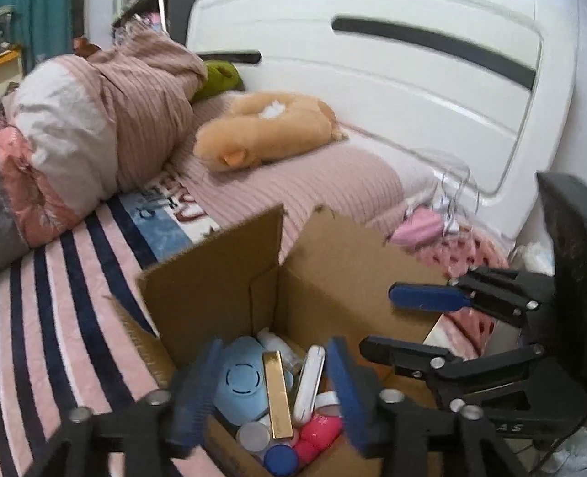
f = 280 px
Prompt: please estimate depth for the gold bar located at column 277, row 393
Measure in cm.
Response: The gold bar located at column 277, row 393 sits about 22.0 centimetres away.

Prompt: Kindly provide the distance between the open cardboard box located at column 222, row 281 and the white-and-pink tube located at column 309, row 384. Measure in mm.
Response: Close to 130 millimetres.

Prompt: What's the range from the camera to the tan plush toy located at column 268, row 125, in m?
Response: About 0.487 metres from the camera.

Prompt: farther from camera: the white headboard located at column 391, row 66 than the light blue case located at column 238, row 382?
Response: yes

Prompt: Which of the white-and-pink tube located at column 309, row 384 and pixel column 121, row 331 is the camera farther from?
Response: I'd go with pixel column 121, row 331.

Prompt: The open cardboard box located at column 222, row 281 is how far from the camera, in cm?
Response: Maybe 21.6 centimetres.

